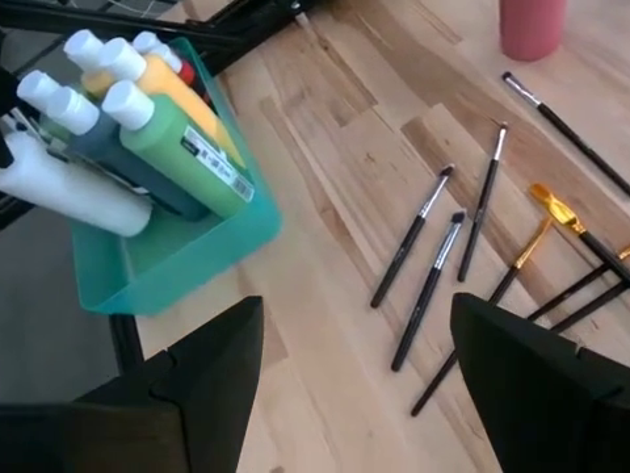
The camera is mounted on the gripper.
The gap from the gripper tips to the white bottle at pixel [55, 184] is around 34.3cm.
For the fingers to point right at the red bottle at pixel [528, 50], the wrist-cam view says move up.
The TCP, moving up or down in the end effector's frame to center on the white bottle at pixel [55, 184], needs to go 2.8cm down.
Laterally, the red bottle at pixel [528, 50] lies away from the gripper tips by 16.2cm right.
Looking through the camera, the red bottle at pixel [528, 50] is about 36.1cm away.
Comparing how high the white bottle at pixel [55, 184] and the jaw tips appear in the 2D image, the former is higher.
